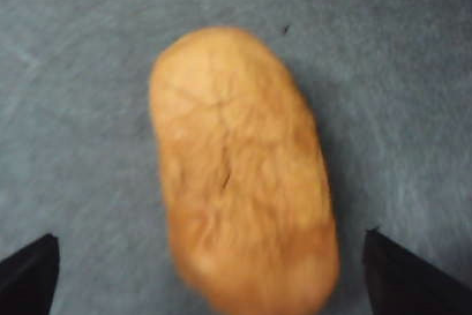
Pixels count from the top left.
**Question:** Give the horizontal offset in the image from the fingertips to the potato near (241, 174). Use a full sentence.
**Answer:** The sideways correction needed to align the end effector with the potato near (241, 174) is 0.8 cm right.

**Question:** Forward distance along the gripper's pointing direction, fingertips to the potato near (241, 174)? Use a full sentence.
**Answer:** Ignoring sideways offset, the potato near (241, 174) is ahead of the fingertips along the gripper's axis by 2.7 cm.

**Question:** Determine the vertical component, in the gripper camera image, of the potato near (241, 174)'s offset from the gripper's pointing line. Use a full sentence.
**Answer:** In the tool frame, the potato near (241, 174)'s up/down displacement from the approach line is 0.6 cm up.

